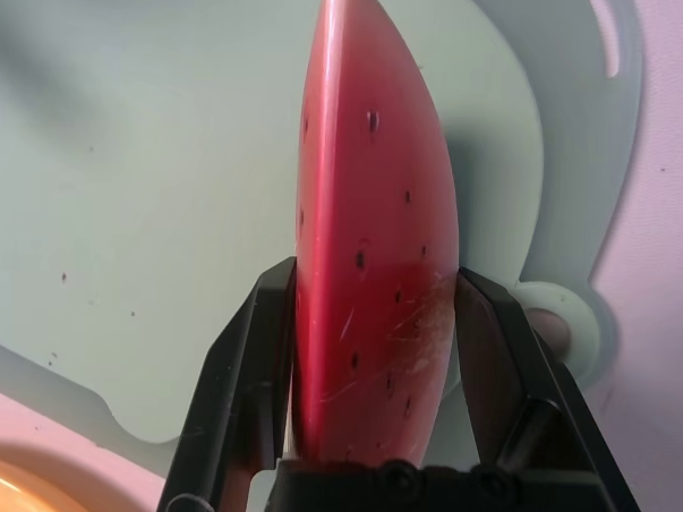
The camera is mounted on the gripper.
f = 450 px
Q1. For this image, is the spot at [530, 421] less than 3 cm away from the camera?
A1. no

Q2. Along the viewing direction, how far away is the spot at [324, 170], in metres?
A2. 0.073 m

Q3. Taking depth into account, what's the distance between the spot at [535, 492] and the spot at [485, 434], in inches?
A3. 1.6 in

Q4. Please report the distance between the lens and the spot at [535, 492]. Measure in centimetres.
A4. 5.8 cm

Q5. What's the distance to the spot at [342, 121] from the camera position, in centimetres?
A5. 7.3 cm

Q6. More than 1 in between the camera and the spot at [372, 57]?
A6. yes

